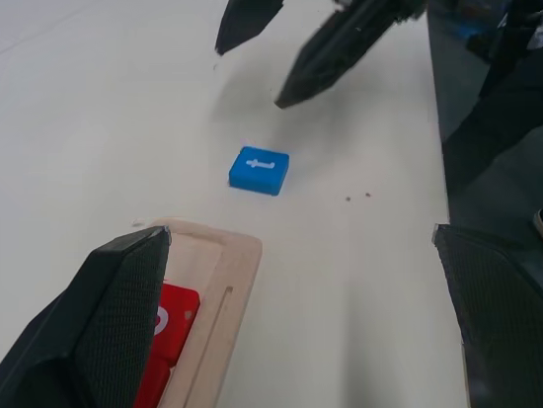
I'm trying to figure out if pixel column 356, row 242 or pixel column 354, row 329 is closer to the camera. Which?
pixel column 354, row 329

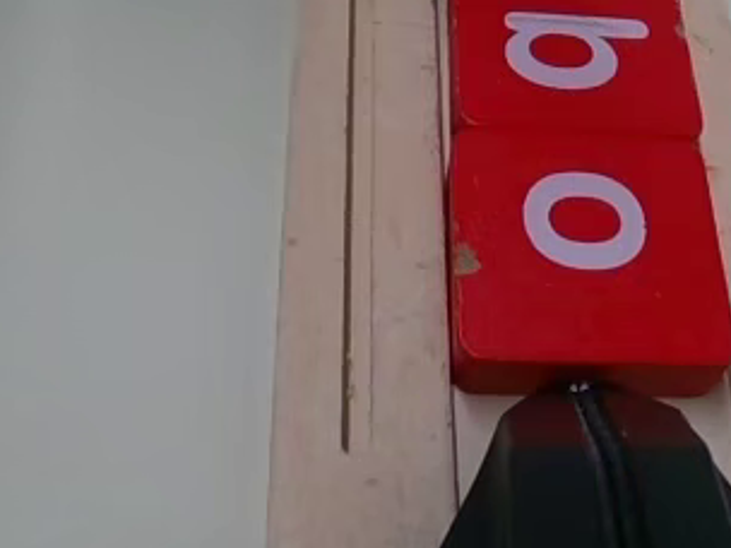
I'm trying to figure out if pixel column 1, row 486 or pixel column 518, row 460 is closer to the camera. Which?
pixel column 518, row 460

